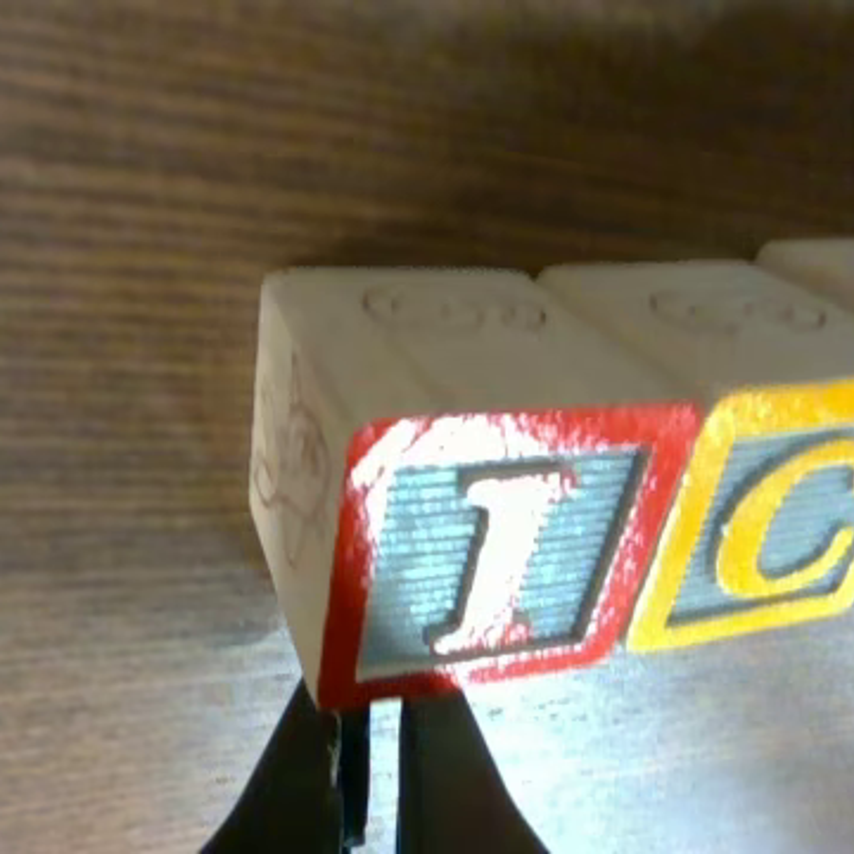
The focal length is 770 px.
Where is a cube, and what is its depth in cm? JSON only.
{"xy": [831, 394], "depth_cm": 6.4}
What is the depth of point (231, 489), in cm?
8.9
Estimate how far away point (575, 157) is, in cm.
8.0
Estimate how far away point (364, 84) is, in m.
0.070
